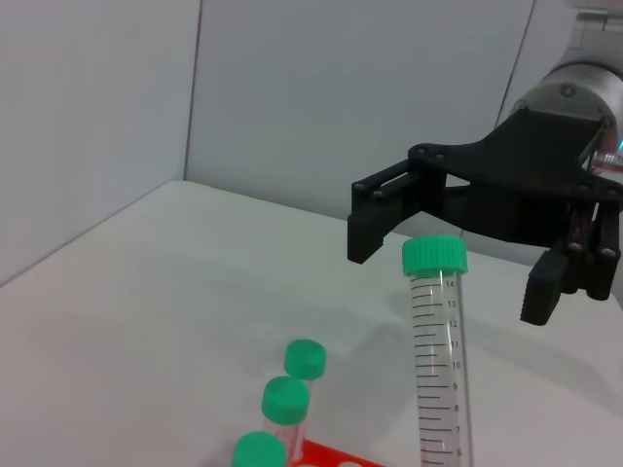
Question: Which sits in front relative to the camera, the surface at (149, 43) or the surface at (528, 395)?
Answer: surface at (528, 395)

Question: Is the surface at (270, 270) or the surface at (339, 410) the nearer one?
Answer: surface at (339, 410)

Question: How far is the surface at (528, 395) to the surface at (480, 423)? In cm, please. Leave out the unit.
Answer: 7.2

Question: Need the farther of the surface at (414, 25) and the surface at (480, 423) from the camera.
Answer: surface at (414, 25)

